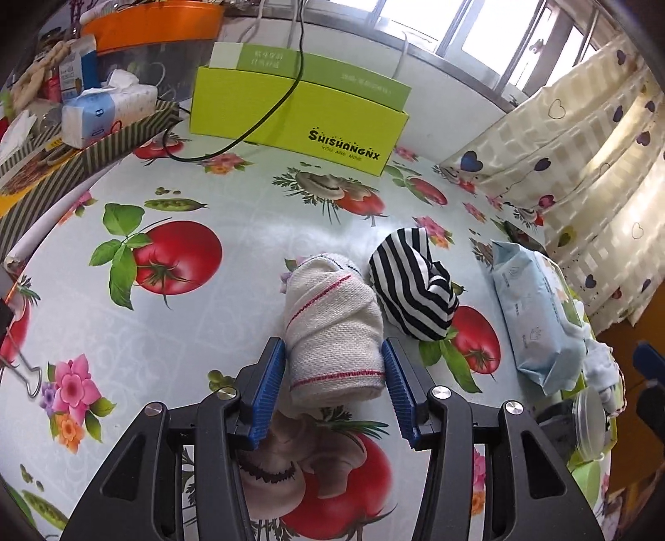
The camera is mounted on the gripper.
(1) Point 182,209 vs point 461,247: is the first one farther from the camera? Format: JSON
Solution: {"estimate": false}
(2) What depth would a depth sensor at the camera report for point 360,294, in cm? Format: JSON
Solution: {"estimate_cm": 11.6}
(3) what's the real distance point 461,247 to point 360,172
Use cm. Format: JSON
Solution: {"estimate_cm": 16.1}
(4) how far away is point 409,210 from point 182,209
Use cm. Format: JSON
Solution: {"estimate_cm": 24.2}
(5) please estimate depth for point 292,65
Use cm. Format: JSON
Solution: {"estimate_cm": 20.9}
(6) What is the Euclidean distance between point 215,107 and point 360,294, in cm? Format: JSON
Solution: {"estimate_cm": 29.4}
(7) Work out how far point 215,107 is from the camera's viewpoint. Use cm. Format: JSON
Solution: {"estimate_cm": 23.9}
